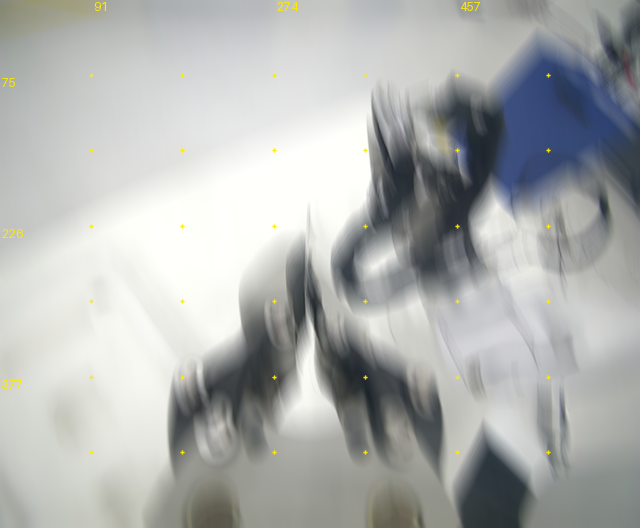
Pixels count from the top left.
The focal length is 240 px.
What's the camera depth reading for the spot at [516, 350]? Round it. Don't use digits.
twenty-one centimetres
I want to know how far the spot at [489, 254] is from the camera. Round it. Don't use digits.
twenty-two centimetres
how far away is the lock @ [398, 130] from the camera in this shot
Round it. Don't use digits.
seventeen centimetres
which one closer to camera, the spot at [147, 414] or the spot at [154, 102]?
the spot at [147, 414]
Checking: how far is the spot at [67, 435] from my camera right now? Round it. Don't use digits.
twenty centimetres
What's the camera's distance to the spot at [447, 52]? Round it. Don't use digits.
two hundred fifty-six centimetres
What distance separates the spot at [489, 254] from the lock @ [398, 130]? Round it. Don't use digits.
fifteen centimetres
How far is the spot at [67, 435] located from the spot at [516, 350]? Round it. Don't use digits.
forty-two centimetres
